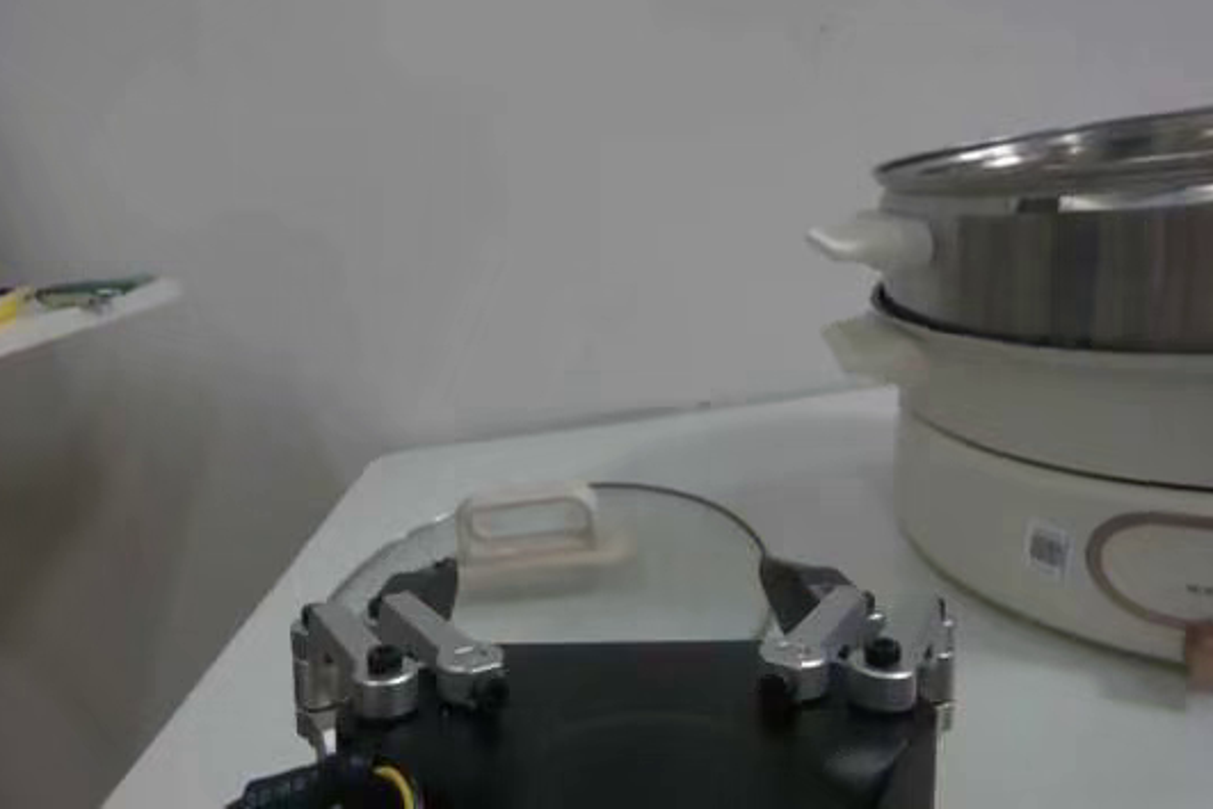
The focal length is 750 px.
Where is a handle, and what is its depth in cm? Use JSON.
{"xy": [887, 241], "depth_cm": 37.0}
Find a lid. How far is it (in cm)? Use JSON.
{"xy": [601, 563], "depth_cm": 44.5}
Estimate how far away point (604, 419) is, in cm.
75.3
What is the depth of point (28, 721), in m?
0.926
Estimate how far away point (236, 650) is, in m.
0.465
